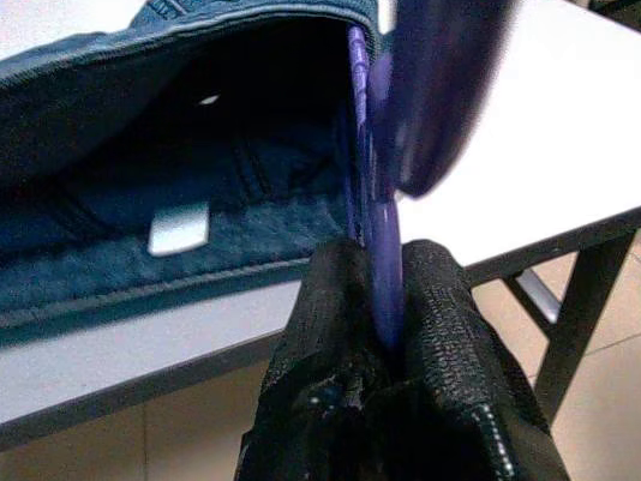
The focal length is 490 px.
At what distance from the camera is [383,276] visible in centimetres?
7.0

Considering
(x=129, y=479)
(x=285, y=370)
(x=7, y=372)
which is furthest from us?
(x=129, y=479)

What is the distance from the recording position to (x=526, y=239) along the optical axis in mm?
207

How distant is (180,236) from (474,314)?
0.548ft

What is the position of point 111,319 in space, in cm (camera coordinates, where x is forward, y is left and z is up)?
(19.5, 8.2, -3.1)

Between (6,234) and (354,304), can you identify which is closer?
(354,304)

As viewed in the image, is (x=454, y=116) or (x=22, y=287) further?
(x=22, y=287)

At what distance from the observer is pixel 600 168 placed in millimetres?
234

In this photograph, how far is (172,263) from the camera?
0.673 feet

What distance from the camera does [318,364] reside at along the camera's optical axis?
0.060 metres

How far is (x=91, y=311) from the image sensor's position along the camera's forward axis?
0.199 m

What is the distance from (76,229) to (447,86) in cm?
19.8

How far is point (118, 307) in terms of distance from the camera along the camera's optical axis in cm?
19.8

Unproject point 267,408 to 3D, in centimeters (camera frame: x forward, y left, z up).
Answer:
(6.1, 0.7, -2.1)

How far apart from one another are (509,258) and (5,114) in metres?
0.195

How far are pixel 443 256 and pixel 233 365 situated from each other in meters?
0.129

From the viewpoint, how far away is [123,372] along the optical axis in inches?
7.02

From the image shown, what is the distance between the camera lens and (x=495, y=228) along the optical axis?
0.702 feet

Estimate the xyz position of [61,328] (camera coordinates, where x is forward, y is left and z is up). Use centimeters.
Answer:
(19.6, 10.2, -3.4)

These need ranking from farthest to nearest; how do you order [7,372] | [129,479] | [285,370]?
[129,479] > [7,372] > [285,370]

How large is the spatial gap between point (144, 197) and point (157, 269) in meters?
0.041

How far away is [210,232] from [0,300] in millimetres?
88

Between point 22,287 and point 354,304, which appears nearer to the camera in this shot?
point 354,304
